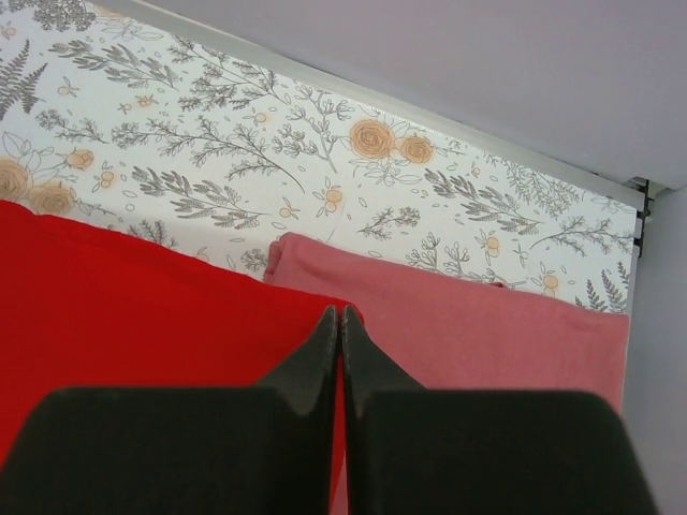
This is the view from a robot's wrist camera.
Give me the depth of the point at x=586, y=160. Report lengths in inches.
15.8
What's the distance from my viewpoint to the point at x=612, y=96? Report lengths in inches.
13.0
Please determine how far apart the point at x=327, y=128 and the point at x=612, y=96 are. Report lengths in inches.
9.0
